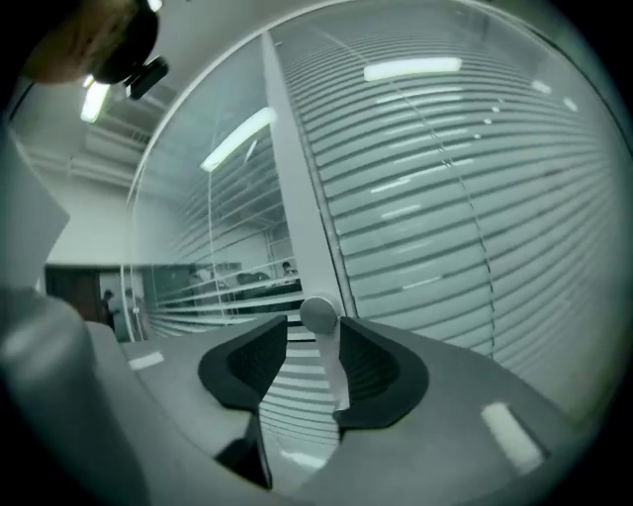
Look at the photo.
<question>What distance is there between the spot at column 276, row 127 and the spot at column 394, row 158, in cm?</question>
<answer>15.0cm.</answer>
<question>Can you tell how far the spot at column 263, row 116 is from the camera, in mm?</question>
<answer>209mm.</answer>
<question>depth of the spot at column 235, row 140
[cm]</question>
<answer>23.1cm.</answer>
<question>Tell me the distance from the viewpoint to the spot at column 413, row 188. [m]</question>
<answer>0.133m.</answer>
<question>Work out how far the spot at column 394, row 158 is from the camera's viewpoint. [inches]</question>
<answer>5.5in.</answer>
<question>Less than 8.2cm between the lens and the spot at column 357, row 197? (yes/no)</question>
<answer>No.</answer>
